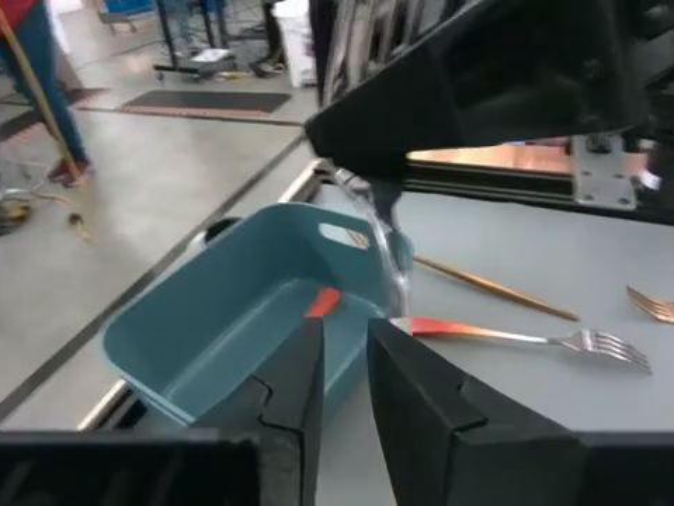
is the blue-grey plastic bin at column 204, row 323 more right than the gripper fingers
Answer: No
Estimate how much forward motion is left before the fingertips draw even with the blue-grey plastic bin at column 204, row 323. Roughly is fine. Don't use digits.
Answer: Twenty-two centimetres
